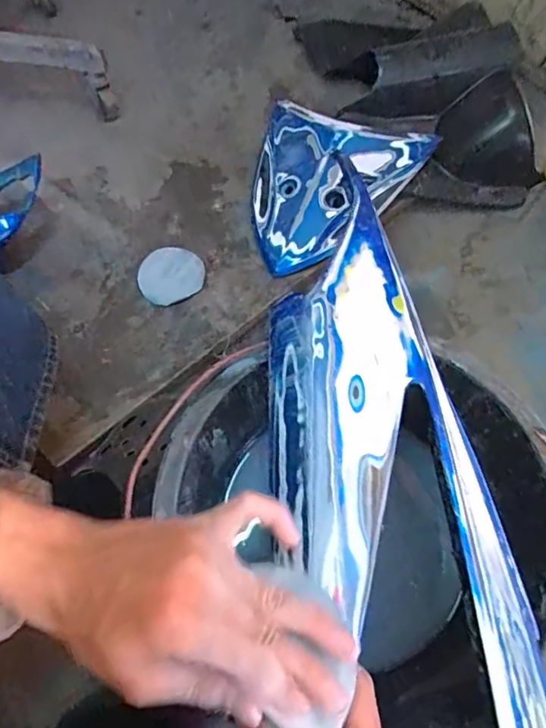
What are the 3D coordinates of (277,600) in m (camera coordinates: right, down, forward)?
(0.002, 0.126, 0.280)

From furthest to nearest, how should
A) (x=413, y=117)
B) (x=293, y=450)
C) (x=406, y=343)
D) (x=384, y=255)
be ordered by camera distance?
(x=413, y=117) > (x=384, y=255) > (x=406, y=343) > (x=293, y=450)

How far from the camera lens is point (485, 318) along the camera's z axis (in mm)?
775

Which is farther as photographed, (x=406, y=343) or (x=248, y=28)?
(x=248, y=28)

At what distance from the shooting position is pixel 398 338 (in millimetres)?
383

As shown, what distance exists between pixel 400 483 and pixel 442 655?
156mm

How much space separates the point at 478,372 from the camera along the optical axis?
45.7 cm

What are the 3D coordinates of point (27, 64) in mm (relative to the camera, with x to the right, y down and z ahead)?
(-387, -472, 828)

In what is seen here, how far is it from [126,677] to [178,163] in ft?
2.526

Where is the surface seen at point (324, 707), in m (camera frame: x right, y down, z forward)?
(0.026, 0.170, 0.260)

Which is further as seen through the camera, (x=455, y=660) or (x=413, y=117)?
(x=413, y=117)

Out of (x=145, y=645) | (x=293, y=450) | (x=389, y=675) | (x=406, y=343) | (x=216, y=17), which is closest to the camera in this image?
(x=145, y=645)

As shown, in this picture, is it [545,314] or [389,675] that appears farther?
[545,314]

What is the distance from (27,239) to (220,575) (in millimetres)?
684

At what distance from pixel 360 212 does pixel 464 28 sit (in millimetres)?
589

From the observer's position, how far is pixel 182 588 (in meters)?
0.250

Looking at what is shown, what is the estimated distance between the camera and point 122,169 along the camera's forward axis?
0.841 metres

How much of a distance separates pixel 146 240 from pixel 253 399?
408 millimetres

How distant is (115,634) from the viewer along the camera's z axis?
0.249 m

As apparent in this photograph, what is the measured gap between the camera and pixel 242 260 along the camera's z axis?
2.498 feet

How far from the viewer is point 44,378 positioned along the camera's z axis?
20.89 inches

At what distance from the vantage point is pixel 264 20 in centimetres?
106.6

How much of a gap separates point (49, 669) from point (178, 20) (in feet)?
3.572
